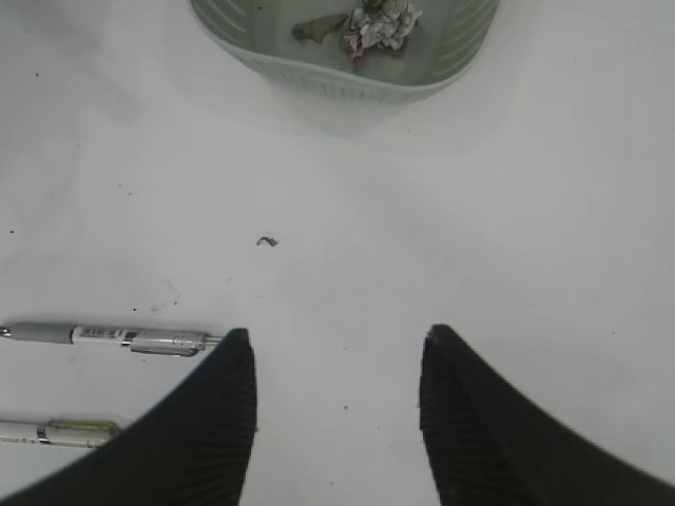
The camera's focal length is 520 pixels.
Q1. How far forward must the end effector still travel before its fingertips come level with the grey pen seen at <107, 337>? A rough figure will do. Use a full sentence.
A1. Along the gripper's pointing direction, the grey pen seen at <107, 337> lies ahead of the fingertips by 177 mm.

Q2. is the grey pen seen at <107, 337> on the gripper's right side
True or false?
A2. False.

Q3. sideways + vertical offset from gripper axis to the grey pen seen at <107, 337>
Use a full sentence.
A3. To center the grey pen seen at <107, 337> on the tool axis, the gripper moves 141 mm to the left and 124 mm down.

